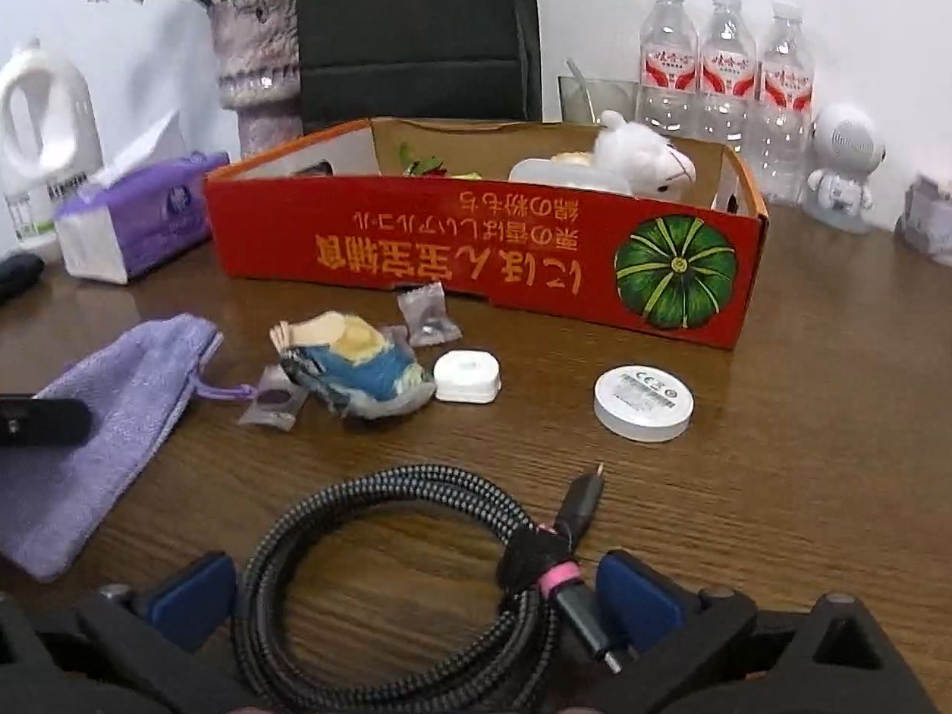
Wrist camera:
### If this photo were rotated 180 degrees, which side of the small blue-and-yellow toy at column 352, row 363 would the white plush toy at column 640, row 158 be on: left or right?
Left.

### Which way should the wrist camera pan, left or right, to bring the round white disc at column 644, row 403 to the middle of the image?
Right.

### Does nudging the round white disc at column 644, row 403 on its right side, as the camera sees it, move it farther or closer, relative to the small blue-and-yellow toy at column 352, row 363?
Closer.

